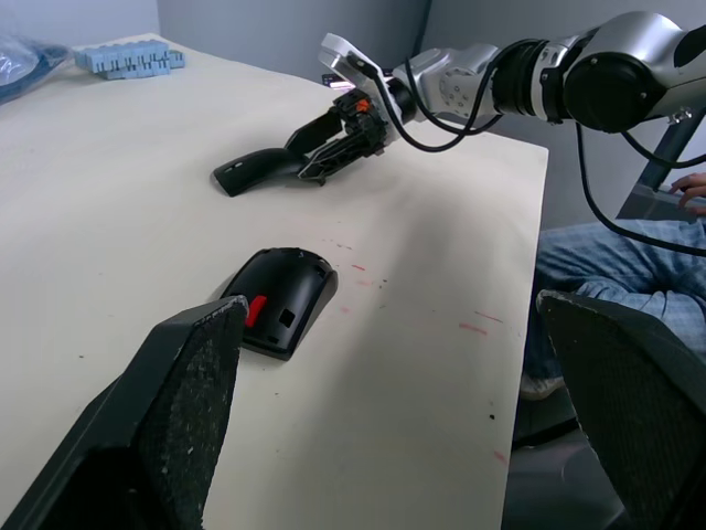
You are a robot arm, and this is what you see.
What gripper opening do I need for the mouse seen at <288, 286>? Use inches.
Around 2.3in, I'd say.

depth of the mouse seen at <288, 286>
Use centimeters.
Its depth is about 26.8cm.

